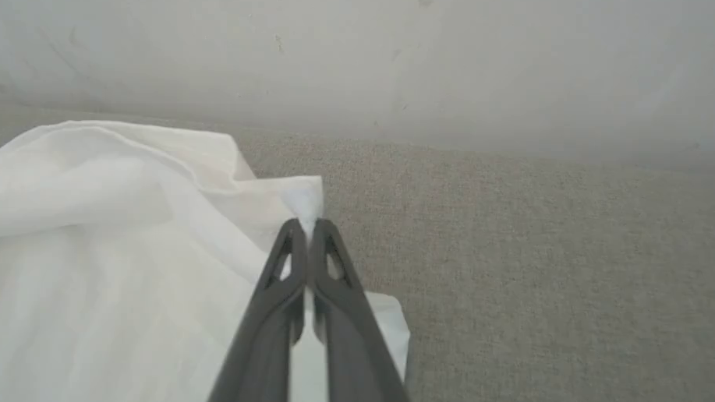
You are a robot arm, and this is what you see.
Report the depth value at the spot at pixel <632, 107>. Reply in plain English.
Approximately 37.8 cm.

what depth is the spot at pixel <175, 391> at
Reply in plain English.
Maybe 15.9 cm.

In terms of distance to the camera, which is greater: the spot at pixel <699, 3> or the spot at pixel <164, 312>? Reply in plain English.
The spot at pixel <699, 3> is further away.

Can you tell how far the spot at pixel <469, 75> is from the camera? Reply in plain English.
That's 37.3 cm.

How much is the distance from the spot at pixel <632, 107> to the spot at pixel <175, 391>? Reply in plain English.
Around 43.3 cm.

